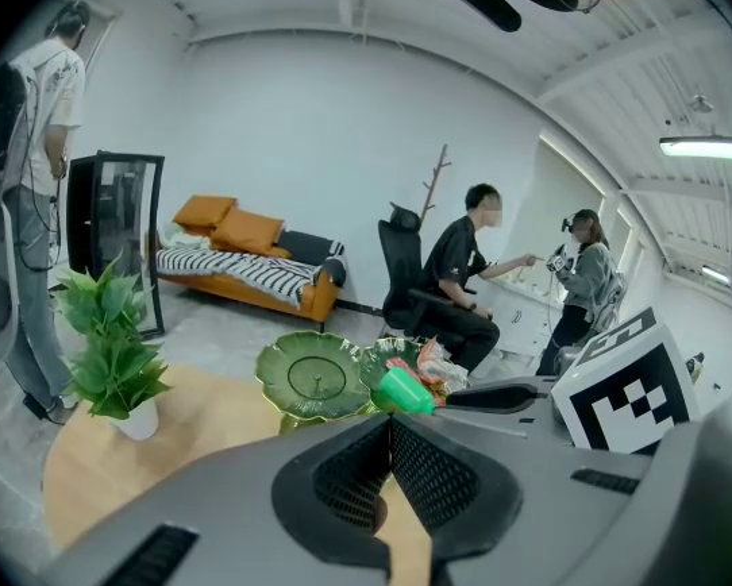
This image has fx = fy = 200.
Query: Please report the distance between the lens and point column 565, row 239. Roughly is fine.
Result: 183 centimeters
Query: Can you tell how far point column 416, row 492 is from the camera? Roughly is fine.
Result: 7 centimeters
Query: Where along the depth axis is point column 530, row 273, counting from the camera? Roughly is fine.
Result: 186 centimeters
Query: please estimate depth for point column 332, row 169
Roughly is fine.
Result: 172 centimeters
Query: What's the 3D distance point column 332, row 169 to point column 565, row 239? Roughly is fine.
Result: 275 centimeters
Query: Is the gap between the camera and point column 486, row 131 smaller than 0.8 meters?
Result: No
